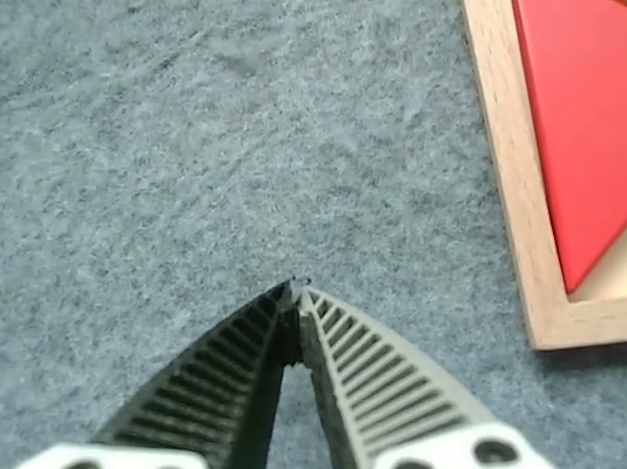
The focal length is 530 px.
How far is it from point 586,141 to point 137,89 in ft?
0.46

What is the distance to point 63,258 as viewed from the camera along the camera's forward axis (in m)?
0.18

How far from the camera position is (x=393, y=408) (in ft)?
0.29

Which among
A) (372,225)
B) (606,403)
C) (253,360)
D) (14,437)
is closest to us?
(253,360)

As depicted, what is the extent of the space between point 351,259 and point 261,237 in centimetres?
2.9

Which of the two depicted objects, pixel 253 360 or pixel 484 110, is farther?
pixel 484 110

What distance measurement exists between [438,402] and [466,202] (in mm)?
70

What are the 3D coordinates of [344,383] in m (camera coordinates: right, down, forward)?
(0.006, 0.027, 0.096)

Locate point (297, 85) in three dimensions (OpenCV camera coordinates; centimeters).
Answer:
(-0.5, -4.7, 16.4)

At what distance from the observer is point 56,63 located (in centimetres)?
19.4

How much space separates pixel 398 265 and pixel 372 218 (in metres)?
0.01

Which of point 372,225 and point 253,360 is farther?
point 372,225

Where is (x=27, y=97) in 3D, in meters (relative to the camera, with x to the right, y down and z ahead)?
(-0.104, -0.050, 0.195)

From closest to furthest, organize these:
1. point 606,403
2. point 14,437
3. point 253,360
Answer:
point 253,360, point 606,403, point 14,437

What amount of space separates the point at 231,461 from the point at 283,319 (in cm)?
4.3

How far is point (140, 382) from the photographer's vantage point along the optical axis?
16.2 cm

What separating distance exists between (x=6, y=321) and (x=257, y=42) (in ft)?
0.41

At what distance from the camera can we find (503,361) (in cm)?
13.4

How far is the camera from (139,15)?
0.613ft

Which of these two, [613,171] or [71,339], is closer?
[613,171]

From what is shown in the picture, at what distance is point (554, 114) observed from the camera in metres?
0.13

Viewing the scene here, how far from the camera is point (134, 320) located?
166 mm

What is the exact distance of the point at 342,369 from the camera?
0.10 metres
